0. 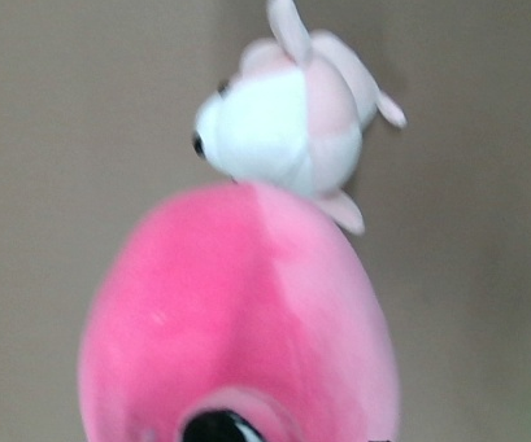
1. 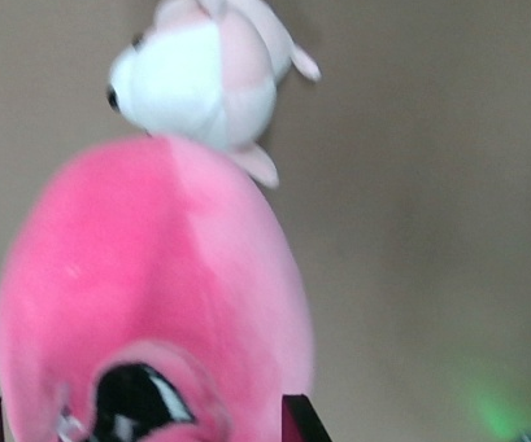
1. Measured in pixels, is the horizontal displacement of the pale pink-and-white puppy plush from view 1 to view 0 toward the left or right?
Right
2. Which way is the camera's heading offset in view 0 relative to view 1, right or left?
Left
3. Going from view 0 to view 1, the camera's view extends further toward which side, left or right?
Right
